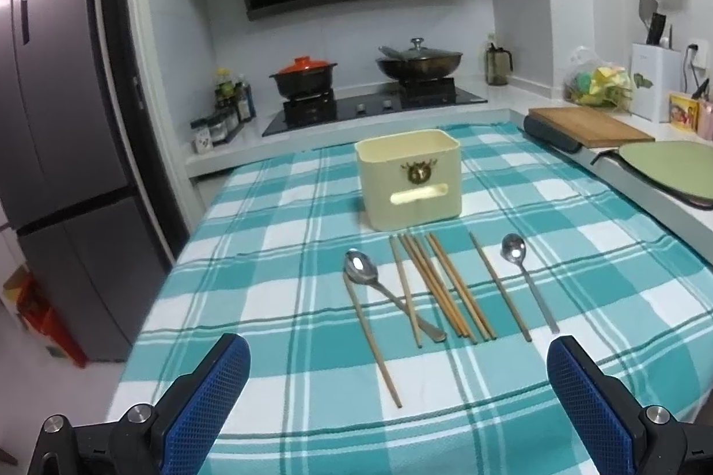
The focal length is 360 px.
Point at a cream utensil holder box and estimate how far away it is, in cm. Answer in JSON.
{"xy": [410, 173], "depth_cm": 54.2}
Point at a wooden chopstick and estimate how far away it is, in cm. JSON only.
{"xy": [349, 285], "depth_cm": 47.7}
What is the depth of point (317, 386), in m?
0.34
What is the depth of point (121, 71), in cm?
69.0
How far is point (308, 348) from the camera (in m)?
0.39
